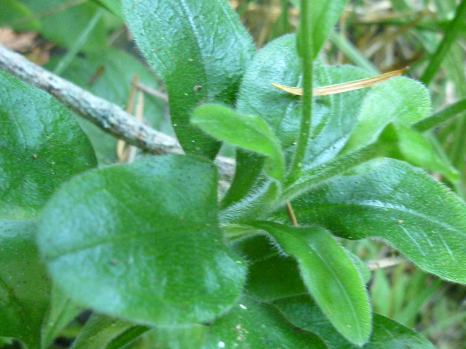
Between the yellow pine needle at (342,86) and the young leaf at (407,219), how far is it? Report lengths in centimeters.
about 5.2 cm
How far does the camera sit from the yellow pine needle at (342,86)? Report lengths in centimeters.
about 24.5 cm
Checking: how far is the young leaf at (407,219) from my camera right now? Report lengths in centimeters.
about 22.3 cm
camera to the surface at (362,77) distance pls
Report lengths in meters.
about 0.255 m
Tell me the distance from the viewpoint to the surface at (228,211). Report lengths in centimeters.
about 21.8 cm
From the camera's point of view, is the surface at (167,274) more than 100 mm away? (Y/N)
Y
